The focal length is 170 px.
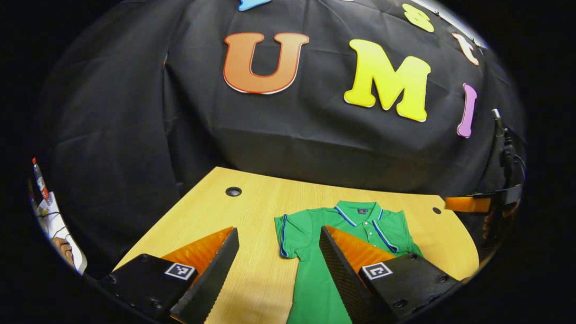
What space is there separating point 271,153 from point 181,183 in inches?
19.78

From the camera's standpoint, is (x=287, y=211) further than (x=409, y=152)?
No

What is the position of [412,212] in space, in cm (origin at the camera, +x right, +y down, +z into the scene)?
(46.8, 21.2, 47.8)

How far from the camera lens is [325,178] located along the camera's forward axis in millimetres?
631

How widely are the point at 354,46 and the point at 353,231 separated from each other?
0.68 meters

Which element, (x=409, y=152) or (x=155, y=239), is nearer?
(x=155, y=239)

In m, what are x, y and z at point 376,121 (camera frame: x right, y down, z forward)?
(0.309, -0.161, 0.518)

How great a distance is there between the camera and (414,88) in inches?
17.19

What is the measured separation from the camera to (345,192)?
23.34 inches

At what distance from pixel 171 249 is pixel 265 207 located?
297mm

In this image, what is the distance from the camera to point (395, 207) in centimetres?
50.7

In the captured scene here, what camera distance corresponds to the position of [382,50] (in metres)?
0.41

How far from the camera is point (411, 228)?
0.39m

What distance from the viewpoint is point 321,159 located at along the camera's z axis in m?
0.60

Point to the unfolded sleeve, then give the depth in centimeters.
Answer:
(287, 232), 38.3 centimeters

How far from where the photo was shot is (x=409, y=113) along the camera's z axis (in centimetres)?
47.7

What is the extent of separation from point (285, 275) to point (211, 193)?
1.192 ft

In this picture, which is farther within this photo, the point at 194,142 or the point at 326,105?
the point at 194,142
